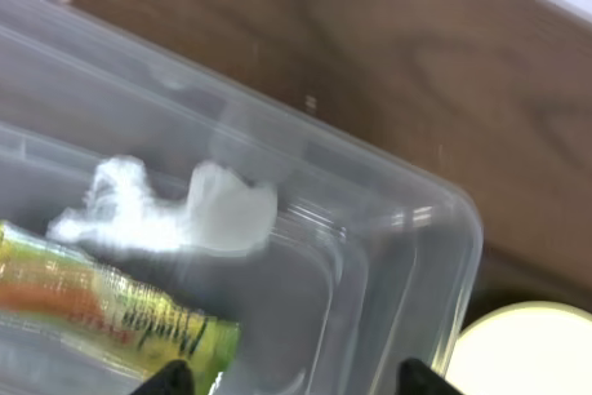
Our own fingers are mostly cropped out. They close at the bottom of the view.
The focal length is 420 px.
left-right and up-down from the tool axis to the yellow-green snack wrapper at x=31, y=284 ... 12.0 cm left; 3.5 cm down
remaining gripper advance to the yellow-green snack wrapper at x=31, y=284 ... 9.3 cm
